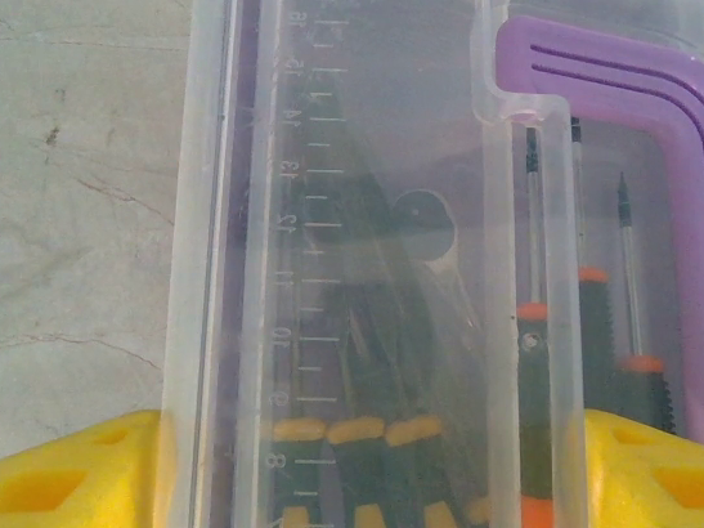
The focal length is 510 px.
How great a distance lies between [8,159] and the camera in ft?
0.627

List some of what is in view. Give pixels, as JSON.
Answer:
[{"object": "clear plastic lid", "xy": [346, 201]}, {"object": "thin screwdrivers", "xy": [533, 368]}]

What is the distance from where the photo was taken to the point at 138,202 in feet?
0.642

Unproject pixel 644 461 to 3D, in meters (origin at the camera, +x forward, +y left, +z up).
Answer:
(0.074, -0.043, -0.029)

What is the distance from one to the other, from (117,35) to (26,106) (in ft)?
0.146

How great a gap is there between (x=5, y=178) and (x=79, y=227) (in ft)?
0.107

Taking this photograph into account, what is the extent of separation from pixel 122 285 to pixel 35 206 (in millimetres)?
44

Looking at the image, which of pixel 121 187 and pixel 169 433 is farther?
pixel 121 187

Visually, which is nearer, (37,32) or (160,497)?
(160,497)

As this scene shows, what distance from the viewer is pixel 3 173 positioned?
7.50 inches

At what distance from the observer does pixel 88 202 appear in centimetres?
19.3

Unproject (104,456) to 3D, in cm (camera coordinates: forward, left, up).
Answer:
(7.7, 3.7, -2.9)

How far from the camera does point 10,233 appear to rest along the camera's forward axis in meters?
0.189

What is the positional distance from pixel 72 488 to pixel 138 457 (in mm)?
15

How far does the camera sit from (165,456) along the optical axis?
0.294ft

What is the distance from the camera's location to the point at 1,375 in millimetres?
184

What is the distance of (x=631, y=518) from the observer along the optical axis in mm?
75
